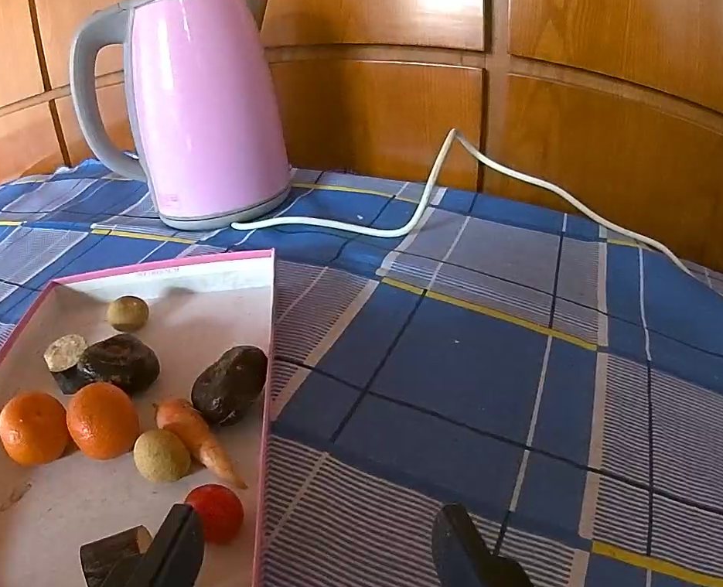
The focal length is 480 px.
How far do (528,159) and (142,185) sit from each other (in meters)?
0.48

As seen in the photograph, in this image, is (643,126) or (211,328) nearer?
(211,328)

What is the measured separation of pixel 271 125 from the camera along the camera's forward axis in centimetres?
43.3

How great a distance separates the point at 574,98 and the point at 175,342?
438 millimetres

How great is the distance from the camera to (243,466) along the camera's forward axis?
0.683 feet

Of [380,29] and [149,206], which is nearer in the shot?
[380,29]

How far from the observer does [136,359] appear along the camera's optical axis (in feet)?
0.80

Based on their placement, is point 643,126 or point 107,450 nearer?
point 107,450

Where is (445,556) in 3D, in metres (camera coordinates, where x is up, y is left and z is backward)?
(-0.057, -0.020, -0.093)

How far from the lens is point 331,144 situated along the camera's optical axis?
1.867ft

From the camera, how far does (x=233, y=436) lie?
221 millimetres

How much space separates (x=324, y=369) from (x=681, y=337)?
0.28 meters

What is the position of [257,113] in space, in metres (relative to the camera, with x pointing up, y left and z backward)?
(0.172, 0.092, -0.416)

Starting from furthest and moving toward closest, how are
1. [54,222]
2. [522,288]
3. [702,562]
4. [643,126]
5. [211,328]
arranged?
[54,222] > [643,126] > [522,288] > [211,328] > [702,562]

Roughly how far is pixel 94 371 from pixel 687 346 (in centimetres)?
41.0

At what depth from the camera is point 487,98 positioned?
47.4cm

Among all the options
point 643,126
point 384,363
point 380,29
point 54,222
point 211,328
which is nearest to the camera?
point 384,363

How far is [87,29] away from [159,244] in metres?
0.23

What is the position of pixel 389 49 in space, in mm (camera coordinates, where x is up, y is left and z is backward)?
(279, -36, -488)

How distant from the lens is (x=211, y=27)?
1.178 ft

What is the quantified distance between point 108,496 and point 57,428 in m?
0.05

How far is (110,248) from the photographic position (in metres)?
0.43

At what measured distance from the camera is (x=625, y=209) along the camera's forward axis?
456 millimetres
